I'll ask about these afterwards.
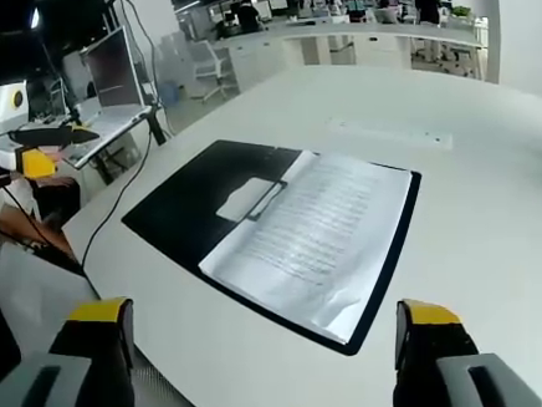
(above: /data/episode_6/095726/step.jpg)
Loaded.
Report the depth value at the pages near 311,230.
34.7 cm
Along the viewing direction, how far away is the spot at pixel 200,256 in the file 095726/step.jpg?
36.5 cm
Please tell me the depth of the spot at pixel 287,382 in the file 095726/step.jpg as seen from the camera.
21.5 cm
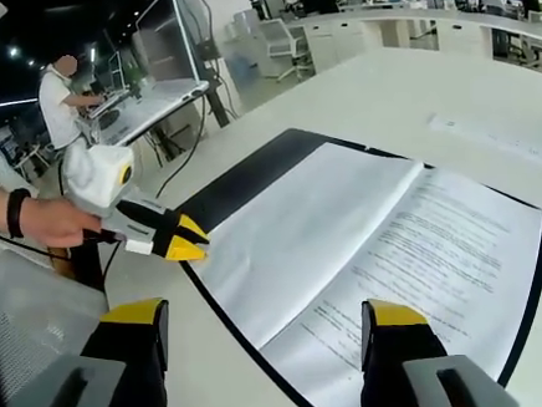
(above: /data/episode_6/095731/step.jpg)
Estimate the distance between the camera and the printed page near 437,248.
21.6 cm
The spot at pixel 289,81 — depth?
313.4 cm
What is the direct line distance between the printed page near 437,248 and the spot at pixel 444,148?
19.7 cm
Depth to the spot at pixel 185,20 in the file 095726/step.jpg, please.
389.9 cm
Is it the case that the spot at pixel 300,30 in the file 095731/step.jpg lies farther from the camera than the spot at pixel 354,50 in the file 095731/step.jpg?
Yes
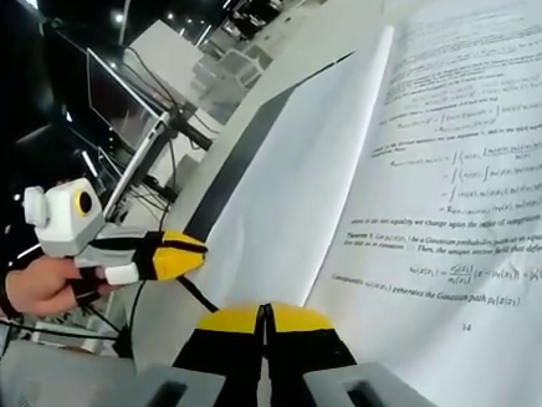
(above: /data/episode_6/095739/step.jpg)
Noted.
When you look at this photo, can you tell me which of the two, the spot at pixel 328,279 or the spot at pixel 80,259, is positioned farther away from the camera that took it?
The spot at pixel 80,259
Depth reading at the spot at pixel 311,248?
13.8 cm
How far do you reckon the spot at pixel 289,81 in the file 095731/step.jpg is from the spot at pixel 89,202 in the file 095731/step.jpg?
332.9 cm
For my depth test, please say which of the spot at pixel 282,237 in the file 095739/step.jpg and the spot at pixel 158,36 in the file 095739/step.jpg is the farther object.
The spot at pixel 158,36 in the file 095739/step.jpg
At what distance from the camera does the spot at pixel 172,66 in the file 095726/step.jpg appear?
342.1 cm
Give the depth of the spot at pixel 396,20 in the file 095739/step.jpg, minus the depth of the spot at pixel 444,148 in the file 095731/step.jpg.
-9.3 cm
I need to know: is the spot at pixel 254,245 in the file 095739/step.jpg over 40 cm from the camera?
No
